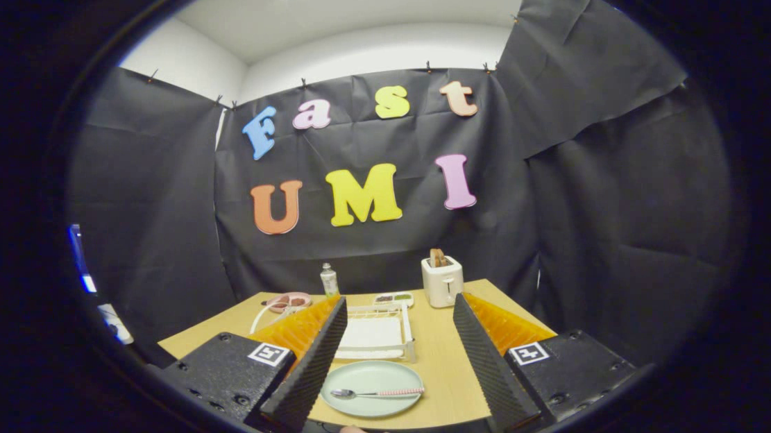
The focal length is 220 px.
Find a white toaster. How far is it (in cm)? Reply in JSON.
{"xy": [442, 282], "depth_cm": 70.3}
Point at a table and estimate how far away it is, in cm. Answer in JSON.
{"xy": [449, 372], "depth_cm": 32.2}
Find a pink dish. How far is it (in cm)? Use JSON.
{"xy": [289, 300], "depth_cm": 80.2}
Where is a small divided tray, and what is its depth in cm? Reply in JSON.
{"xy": [394, 298], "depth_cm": 82.7}
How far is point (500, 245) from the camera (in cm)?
106.6
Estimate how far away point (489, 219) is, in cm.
107.4
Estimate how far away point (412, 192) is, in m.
1.08
